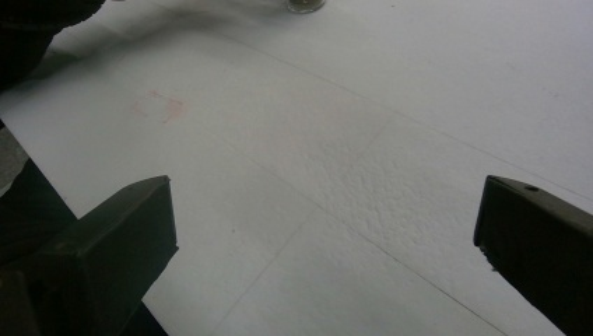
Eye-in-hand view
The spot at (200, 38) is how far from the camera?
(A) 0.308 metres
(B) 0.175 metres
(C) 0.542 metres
(A) 0.308 metres
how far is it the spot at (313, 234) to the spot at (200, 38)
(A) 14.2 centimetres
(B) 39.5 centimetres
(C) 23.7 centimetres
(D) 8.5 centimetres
(C) 23.7 centimetres
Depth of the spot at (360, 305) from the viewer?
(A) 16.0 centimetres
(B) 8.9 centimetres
(A) 16.0 centimetres
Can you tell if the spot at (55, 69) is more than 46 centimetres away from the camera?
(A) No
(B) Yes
(A) No
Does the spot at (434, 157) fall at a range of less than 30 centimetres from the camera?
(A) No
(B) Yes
(B) Yes
